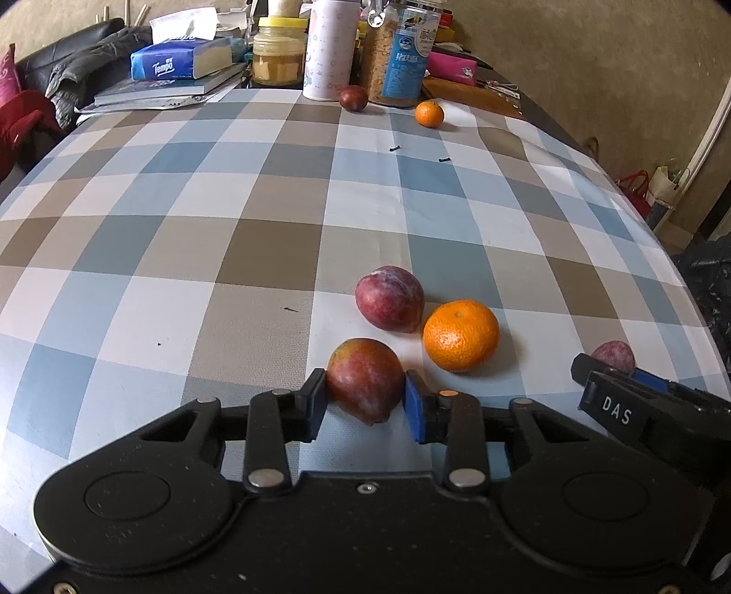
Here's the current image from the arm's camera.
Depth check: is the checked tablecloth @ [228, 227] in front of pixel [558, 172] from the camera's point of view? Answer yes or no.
Yes.

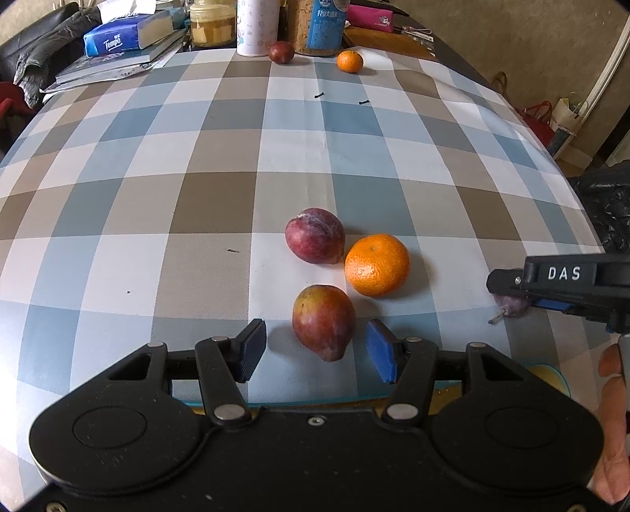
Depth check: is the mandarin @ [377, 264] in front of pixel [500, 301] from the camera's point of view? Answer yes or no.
Yes.

